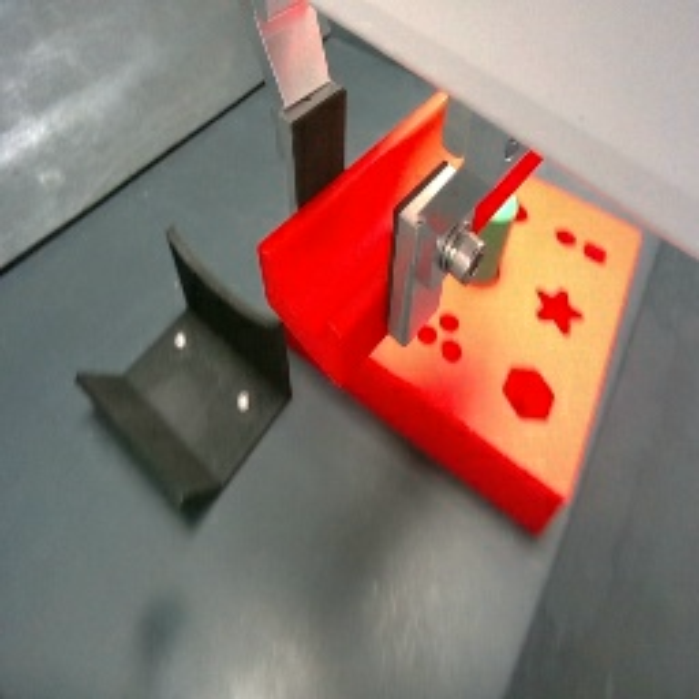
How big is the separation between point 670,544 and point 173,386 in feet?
1.136

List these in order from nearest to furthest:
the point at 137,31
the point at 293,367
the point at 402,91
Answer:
1. the point at 293,367
2. the point at 137,31
3. the point at 402,91

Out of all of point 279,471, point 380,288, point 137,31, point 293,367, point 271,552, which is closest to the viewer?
point 380,288

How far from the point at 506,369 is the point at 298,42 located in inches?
9.01

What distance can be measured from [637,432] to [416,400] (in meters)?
0.164

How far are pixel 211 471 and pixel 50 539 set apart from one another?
0.113m

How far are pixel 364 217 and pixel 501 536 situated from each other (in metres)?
0.224

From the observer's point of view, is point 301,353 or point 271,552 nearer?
point 271,552

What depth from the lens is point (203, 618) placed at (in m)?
0.271

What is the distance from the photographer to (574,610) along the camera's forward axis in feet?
0.829

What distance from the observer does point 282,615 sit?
27.3 cm

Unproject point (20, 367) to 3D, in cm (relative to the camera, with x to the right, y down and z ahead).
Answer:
(-27.4, 1.1, 36.0)

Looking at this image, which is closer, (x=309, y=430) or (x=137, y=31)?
(x=309, y=430)

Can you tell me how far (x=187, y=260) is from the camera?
334 millimetres

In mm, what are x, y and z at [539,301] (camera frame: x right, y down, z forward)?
(156, -28, 335)

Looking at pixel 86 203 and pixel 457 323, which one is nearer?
pixel 457 323

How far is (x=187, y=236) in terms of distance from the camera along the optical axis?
17.25 inches

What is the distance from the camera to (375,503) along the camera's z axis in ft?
1.010

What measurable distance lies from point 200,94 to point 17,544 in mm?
415

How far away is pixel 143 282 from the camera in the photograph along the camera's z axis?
407 millimetres

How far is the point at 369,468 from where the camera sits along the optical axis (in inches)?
12.63

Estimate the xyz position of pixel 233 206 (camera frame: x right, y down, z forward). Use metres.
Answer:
(-0.117, -0.117, 0.461)

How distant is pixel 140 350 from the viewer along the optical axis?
37.0 cm
